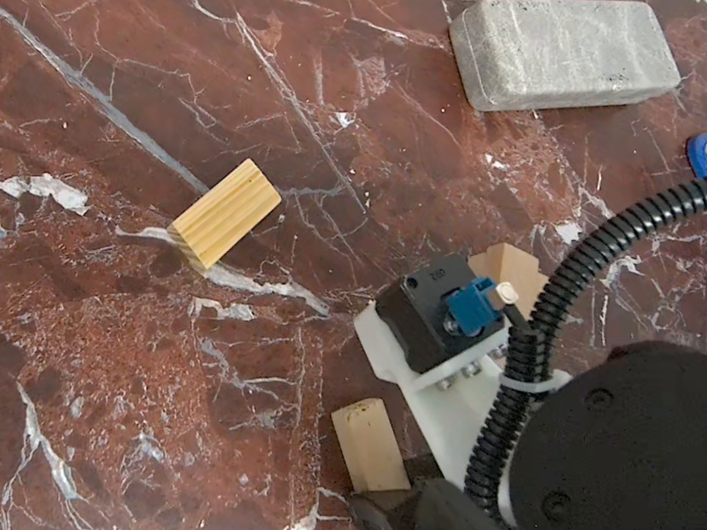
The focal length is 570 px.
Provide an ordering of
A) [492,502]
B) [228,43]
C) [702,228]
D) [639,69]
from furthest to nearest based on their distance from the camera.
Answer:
[702,228], [639,69], [228,43], [492,502]

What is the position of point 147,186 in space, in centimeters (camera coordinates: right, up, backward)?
(-11.1, 3.9, -29.6)

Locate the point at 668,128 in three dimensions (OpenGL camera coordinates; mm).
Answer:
(230, 103, -528)

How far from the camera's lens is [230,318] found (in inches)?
12.15

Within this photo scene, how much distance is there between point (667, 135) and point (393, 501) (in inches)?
15.26

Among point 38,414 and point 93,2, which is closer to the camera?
point 38,414

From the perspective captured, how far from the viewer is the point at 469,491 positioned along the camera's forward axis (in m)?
0.21

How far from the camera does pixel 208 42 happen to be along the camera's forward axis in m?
0.33

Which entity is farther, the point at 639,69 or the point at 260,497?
the point at 639,69

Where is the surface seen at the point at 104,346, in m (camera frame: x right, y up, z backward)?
(-0.122, -0.039, -0.270)

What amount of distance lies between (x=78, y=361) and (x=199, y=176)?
0.377 feet

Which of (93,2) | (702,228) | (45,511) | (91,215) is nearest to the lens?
(45,511)

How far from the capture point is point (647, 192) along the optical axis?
499mm

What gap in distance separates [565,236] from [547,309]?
251 millimetres

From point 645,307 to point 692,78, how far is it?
208 millimetres

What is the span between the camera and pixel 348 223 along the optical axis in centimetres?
35.9

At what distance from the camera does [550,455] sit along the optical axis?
0.532 feet

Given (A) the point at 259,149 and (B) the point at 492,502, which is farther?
(A) the point at 259,149

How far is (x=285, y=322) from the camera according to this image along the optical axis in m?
0.33

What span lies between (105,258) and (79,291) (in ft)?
0.07

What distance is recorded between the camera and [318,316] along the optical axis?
33.7 centimetres

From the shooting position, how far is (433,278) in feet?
0.81

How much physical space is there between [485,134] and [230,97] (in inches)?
7.27
